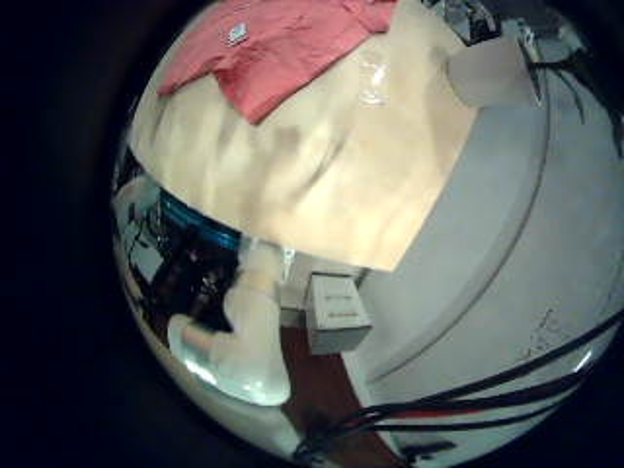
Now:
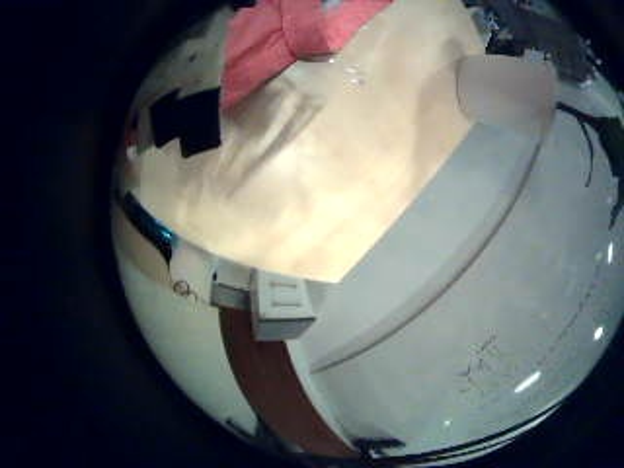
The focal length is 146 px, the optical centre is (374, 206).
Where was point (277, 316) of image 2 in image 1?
[334, 326]
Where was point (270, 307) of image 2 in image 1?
[326, 318]
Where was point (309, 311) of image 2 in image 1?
[365, 319]
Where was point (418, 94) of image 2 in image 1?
[423, 100]
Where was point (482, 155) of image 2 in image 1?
[501, 135]
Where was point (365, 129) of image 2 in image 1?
[392, 136]
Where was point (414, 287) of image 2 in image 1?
[465, 277]
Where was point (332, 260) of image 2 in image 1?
[386, 247]
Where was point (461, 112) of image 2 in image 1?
[462, 103]
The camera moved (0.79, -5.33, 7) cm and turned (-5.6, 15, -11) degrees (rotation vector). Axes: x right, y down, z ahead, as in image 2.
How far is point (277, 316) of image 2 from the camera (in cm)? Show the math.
Same point in image 1: (334, 326)
Lens distortion: too large to triangulate
Depth by eye: about 65.6 cm
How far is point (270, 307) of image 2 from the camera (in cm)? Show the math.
Same point in image 1: (326, 318)
Lens distortion: too large to triangulate
Depth by eye: about 67.4 cm
